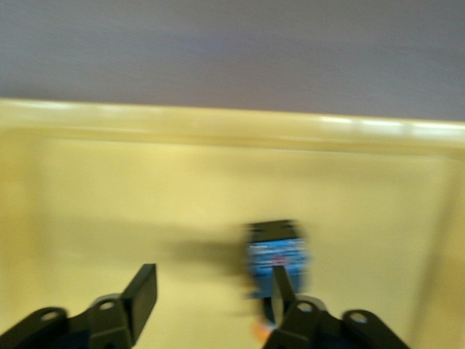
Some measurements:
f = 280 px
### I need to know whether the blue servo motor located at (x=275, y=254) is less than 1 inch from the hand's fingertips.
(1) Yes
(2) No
2

